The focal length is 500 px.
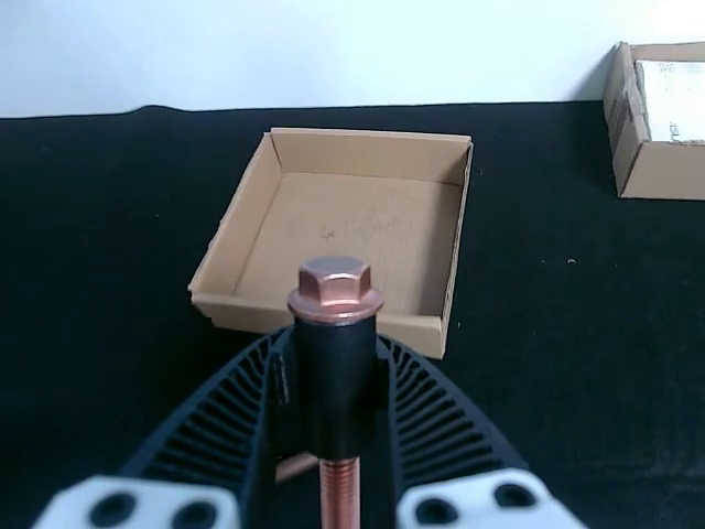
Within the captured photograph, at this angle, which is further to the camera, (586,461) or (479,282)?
(479,282)

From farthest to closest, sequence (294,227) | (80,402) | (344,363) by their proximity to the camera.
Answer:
(294,227) > (80,402) > (344,363)

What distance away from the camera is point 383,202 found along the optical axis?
1.248ft

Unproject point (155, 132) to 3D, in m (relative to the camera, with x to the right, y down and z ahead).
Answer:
(-0.198, -0.125, 0.472)

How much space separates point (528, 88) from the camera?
426mm

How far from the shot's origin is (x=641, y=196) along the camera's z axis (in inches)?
13.79

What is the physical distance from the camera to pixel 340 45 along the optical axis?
0.416m

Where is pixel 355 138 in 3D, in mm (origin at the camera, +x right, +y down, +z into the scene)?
(-8, -94, 368)

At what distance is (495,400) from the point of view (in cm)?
28.3

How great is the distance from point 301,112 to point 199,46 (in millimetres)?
101

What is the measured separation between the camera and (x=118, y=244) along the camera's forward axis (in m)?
0.396

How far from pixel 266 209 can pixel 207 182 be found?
7.3 centimetres

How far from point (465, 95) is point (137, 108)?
32.0cm

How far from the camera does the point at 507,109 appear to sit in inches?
16.73

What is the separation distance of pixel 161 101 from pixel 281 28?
0.505ft

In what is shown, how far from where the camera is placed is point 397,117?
0.439 meters

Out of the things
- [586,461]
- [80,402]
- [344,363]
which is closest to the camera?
[344,363]

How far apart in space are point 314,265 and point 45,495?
282 millimetres

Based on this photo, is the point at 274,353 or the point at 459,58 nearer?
the point at 274,353

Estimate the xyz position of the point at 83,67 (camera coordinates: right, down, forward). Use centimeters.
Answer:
(-26.3, -18.3, 46.3)

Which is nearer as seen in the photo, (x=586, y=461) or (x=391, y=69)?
(x=586, y=461)

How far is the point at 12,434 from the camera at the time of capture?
0.313 meters
